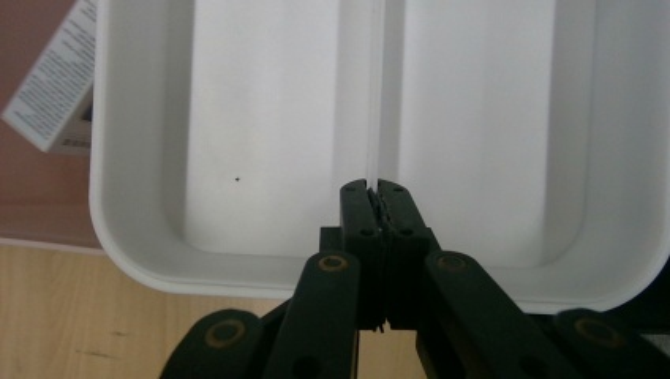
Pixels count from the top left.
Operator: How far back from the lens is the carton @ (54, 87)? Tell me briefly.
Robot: 0.188 metres or so.
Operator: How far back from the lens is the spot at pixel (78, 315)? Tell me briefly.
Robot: 0.287 metres or so.
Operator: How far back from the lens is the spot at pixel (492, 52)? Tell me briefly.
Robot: 0.179 metres or so.
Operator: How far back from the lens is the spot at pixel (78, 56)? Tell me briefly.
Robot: 0.187 metres or so.
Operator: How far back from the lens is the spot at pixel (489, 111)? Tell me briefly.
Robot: 0.180 metres or so.
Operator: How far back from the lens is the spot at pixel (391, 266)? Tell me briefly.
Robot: 0.081 metres or so.
